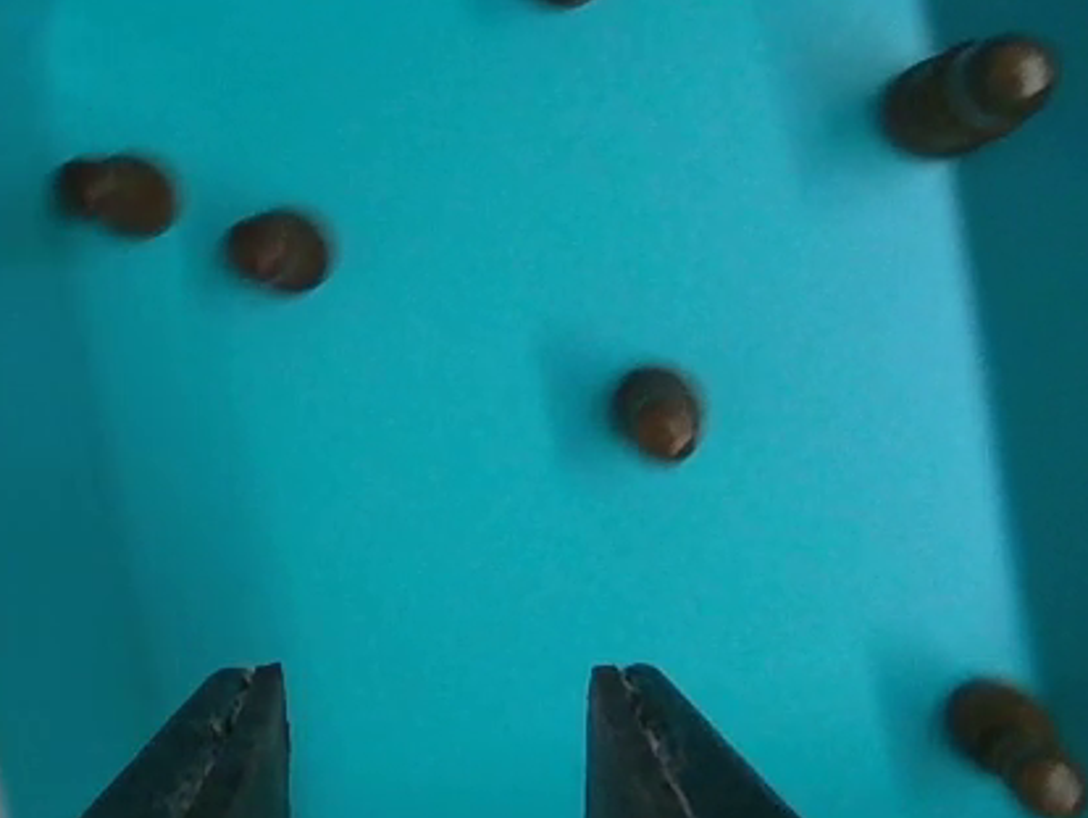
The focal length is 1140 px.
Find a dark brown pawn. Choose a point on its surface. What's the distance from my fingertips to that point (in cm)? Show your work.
Where the fingertips would meet: pixel (433, 729), depth: about 9.5 cm
Dark brown pawn: pixel (999, 721), depth: about 18.0 cm
Ahead = object depth - fingertip depth = 18.0 - 9.5 = 8.5 cm
Right of the fingertips: about 9.2 cm
Down from the fingertips: about 3.0 cm
Total distance = sqrt(ahead^2 + right^2 + down^2) = sqrt(8.5^2 + 9.2^2 + 3.0^2) = 12.9 cm
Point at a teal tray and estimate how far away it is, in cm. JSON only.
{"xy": [1052, 477], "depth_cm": 18.6}
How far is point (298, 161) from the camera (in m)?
0.204
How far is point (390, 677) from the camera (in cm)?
20.6
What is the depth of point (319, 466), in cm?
20.6
